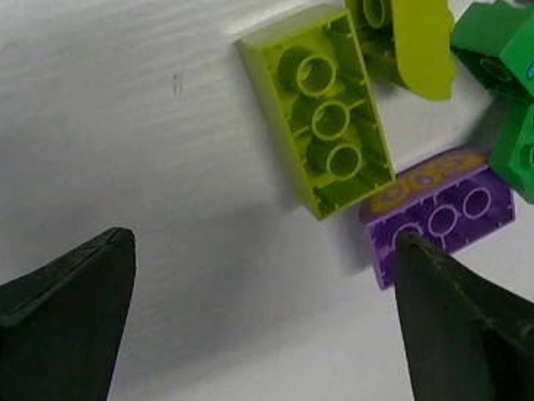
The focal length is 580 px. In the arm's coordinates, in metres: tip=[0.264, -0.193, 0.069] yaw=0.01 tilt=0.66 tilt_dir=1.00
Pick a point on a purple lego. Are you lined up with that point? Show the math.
Purple lego: at (439, 215)
Where the gripper would land, going straight down: (203, 176)
Offset right in the picture ≈ 0.088 m
Offset up in the picture ≈ -0.022 m
Picture right, in the arm's axes = (cos(yaw), sin(yaw)) = (cos(0.01), sin(0.01)) = (1.000, 0.010)
Picture up, in the arm's axes = (-sin(yaw), cos(yaw)) = (-0.010, 1.000)
Move = offset right · picture right + offset up · picture up = 0.088 · (1.000, 0.010) + (-0.022) · (-0.010, 1.000) = (0.088, -0.021) m
New position = tip + move = (0.264, -0.193) + (0.088, -0.021) = (0.352, -0.214) m
Length of the move = √(0.088² + (-0.021)²) = 0.090 m
Lined up (within 0.02 m)? 0.090 ≥ 0.02, so no
